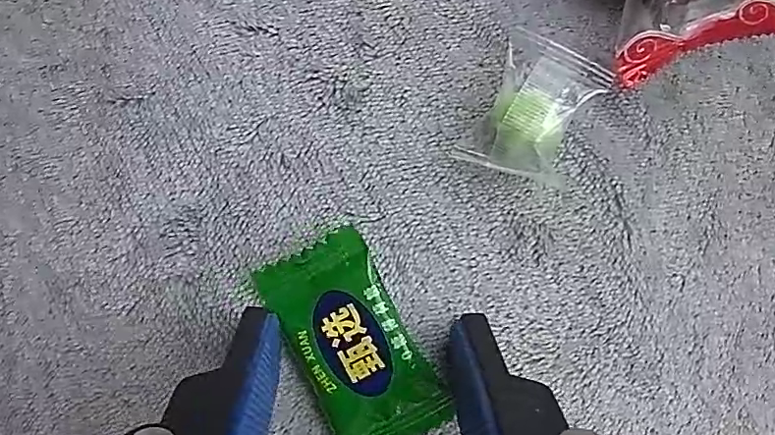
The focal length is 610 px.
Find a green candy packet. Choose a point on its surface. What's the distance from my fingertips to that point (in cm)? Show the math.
Where the fingertips would meet: at (362, 343), depth ≈ 12.9 cm
Green candy packet: at (378, 390), depth ≈ 12.0 cm
Ahead = object depth − fingertip depth = 12.0 − 12.9 = -0.9 cm
Right of the fingertips ≈ 0.3 cm
Down from the fingertips ≈ 0.8 cm
Distance = √(ahead² + right² + down²) = √((-0.9)² + 0.3² + 0.8²) = 1.2 cm
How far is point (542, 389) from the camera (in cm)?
9.3
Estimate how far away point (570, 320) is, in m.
0.126
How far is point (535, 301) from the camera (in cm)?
12.8
